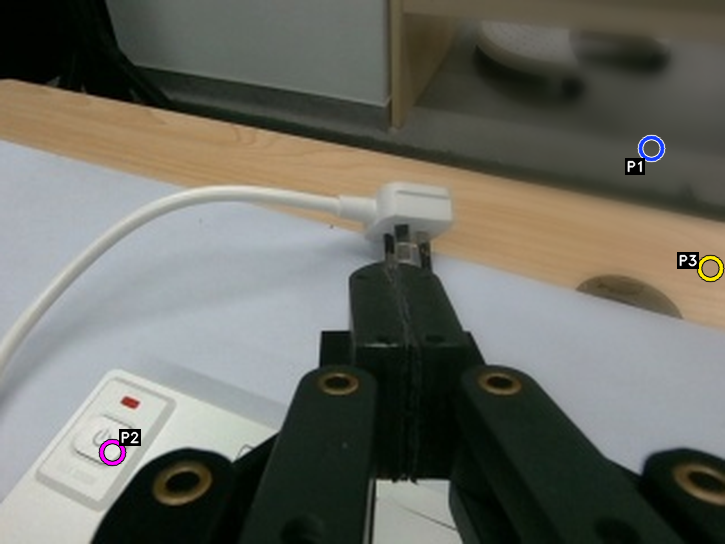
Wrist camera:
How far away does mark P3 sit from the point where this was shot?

Roughly 10 inches.

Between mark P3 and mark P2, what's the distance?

About 11 inches.

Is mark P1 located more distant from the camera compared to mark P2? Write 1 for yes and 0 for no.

1

